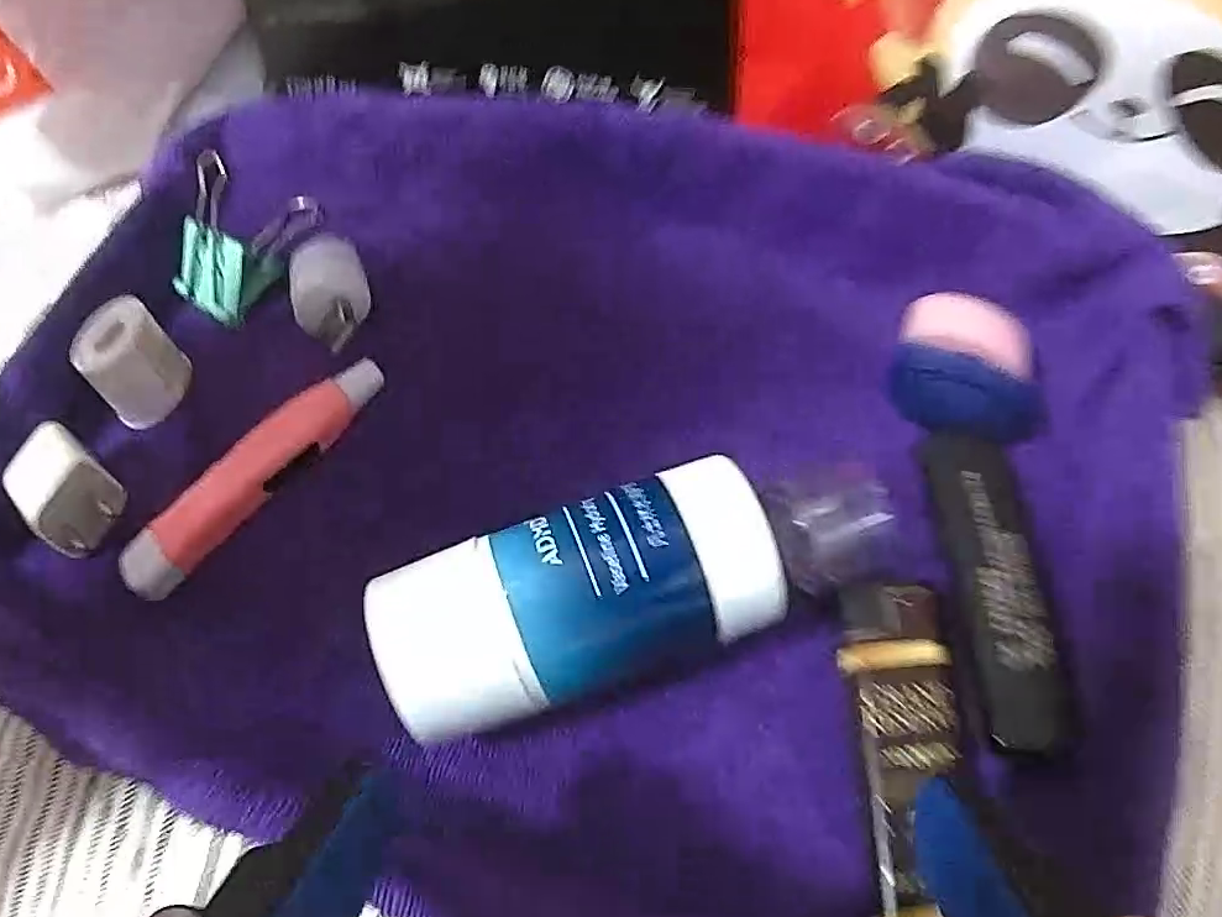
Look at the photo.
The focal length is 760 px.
Query: In this image, is the blue-and-white Vaseline tube narrower than 20 millimetres? (yes/no)
Result: No
Query: How big is the blue-and-white Vaseline tube along its longest side?
Result: 75 millimetres
